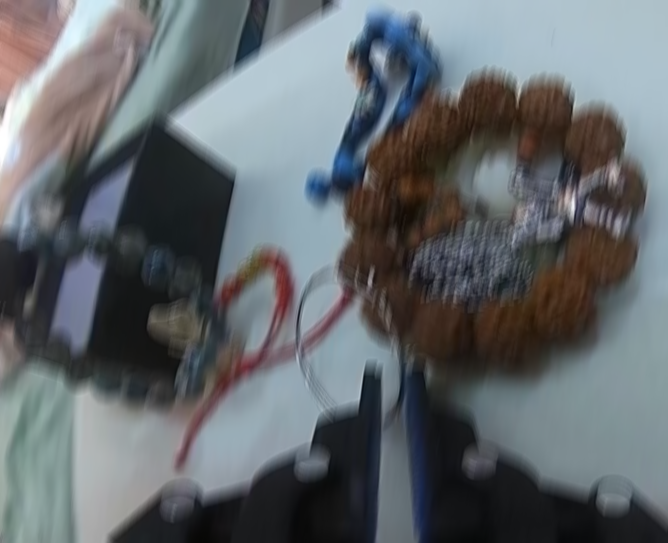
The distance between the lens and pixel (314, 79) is 22.5 centimetres.
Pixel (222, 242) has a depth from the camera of 21.7 centimetres.
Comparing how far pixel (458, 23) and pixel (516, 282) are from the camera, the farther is pixel (458, 23).
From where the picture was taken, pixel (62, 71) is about 52.2 centimetres away.
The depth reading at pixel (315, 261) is 17.3 centimetres.
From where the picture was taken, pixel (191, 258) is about 19.9 centimetres away.
